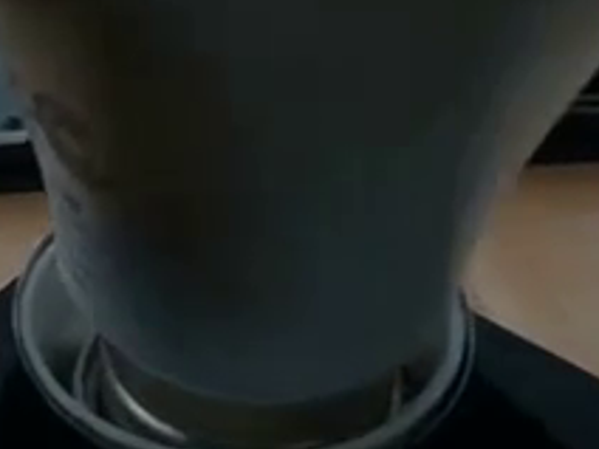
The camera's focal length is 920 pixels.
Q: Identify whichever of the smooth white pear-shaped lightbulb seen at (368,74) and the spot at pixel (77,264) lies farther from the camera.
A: Farther: the spot at pixel (77,264)
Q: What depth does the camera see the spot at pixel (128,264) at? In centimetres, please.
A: Approximately 6.4 centimetres.
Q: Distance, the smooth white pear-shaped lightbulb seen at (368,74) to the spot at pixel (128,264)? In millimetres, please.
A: ~24 millimetres
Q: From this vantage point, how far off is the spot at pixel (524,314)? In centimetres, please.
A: Looks like 26.9 centimetres.
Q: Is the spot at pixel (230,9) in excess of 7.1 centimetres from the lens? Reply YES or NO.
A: NO
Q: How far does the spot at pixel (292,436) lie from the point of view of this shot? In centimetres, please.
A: I'd say 7.7 centimetres.
